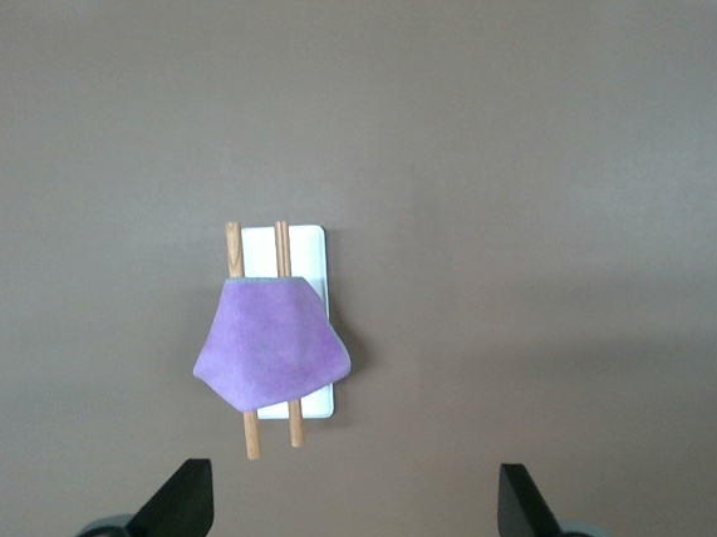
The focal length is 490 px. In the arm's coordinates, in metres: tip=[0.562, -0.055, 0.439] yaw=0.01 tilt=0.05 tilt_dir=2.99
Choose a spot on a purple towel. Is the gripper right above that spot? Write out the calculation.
Purple towel: pixel (274, 350)
Going straight down, the gripper lands at: (398, 328)
Gap right in the image ≈ -0.121 m
Gap up in the image ≈ -0.007 m
Image right, in the arm's axes = (cos(yaw), sin(yaw)) = (cos(0.01), sin(0.01)) = (1.000, 0.010)
Image up, in the arm's axes = (-sin(yaw), cos(yaw)) = (-0.010, 1.000)
Move = gap right × image right + gap up × image up = -0.121 × (1.000, 0.010) + (-0.007) × (-0.010, 1.000) = (-0.121, -0.008) m
Goal = tip + move = (0.562, -0.055) + (-0.121, -0.008) = (0.441, -0.063) m
Distance to move = √((-0.121)² + (-0.008)²) = 0.121 m
Lined up (within 0.02 m)? 0.121 ≥ 0.02, so no
